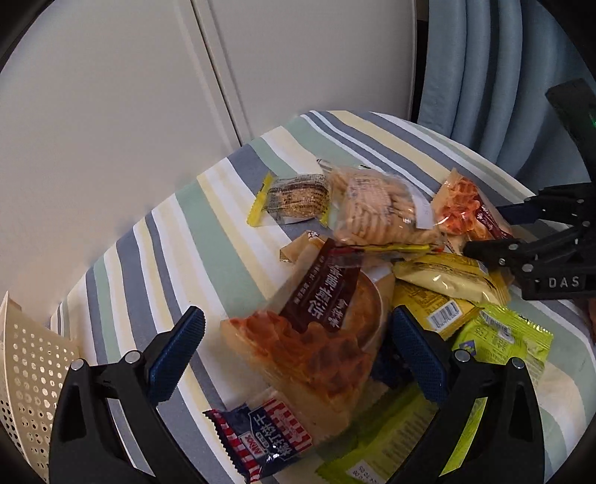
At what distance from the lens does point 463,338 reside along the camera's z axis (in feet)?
0.279

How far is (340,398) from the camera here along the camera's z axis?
79mm

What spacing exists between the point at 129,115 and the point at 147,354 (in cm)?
20.7

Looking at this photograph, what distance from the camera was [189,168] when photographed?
22.8 cm

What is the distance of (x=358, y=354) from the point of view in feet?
0.290

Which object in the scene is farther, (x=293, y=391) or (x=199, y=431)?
(x=199, y=431)

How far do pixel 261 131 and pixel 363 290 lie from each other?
23.6cm

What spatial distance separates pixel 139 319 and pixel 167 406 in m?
0.079

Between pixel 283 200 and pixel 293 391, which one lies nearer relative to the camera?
pixel 293 391

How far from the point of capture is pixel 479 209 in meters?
0.132

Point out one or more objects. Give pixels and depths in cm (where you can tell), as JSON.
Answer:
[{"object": "red-and-blue cracker pack", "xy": [261, 439], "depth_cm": 8.7}, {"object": "cream perforated basket", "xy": [25, 372]}, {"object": "white cabinet", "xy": [111, 112]}, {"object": "waffle pack", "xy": [316, 335], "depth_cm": 9.0}, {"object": "clear biscuit bag", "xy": [372, 208]}, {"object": "small yellow-edged bar", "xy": [294, 201], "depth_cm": 17.4}]

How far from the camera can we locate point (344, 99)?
0.304m

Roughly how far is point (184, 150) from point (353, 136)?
0.639ft

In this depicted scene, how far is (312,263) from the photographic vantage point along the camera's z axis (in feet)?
0.355

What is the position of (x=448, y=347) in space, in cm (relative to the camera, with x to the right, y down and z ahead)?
(5.9, 4.0, 6.8)

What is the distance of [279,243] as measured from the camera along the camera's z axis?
179 millimetres

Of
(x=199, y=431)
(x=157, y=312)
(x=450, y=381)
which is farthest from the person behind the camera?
(x=157, y=312)

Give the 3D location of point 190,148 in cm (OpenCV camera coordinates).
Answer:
(-11.4, -10.4, 21.4)
